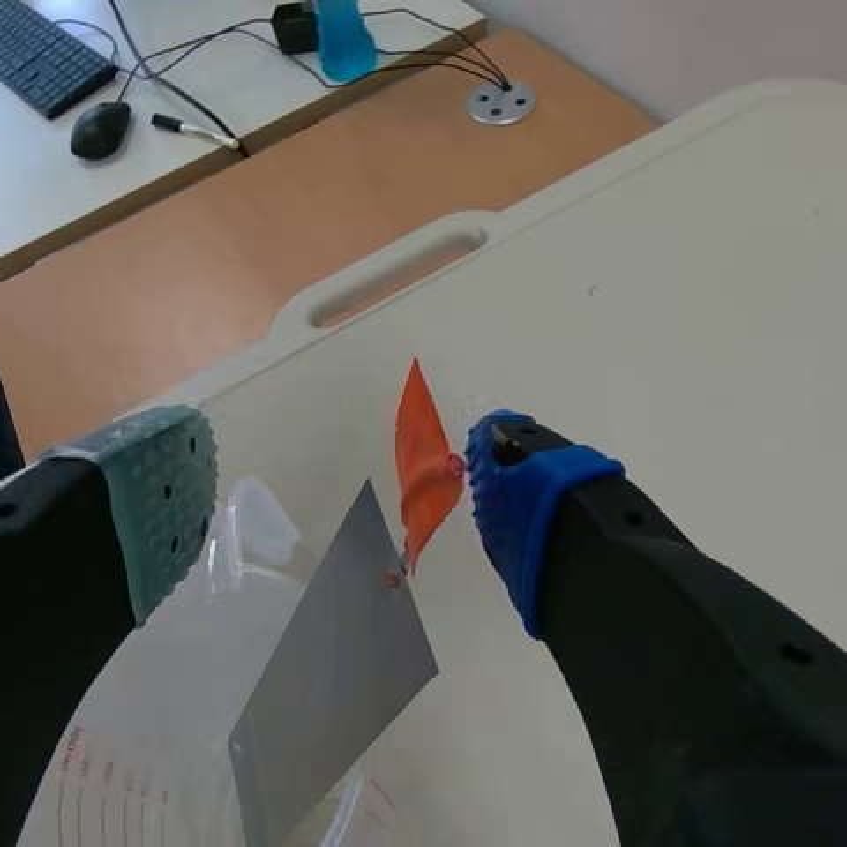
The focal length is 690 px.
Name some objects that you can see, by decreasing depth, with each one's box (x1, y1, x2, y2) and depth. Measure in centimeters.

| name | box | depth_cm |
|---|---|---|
| white marker | [152, 113, 240, 150] | 81.3 |
| black computer mouse | [71, 102, 131, 161] | 80.1 |
| blue plastic bottle | [314, 0, 378, 83] | 79.1 |

